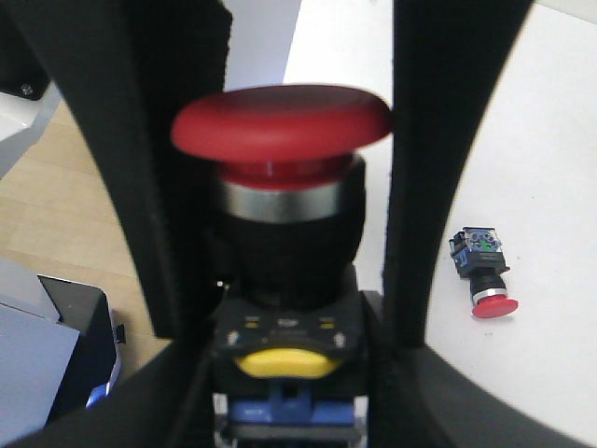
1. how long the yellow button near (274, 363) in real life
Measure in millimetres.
19 millimeters.
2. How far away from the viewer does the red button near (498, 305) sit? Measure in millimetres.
383 millimeters.
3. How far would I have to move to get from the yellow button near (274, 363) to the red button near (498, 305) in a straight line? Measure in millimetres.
351 millimeters.
